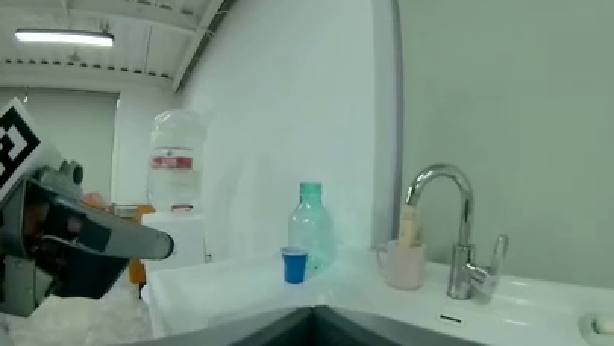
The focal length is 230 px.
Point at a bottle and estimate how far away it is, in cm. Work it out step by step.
Location: (310, 226)
Edges: (288, 227), (332, 227)
Span in pixels = 332 − 288 = 44 px
Real span ≈ 12.4 cm
Depth = focal length × real span ÷ span in pixels = 230 × 12.4 ÷ 44 = 64.8 cm
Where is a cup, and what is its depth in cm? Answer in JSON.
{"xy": [400, 264], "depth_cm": 45.9}
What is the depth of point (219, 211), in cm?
165.3
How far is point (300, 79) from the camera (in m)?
0.903
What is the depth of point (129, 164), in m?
3.236
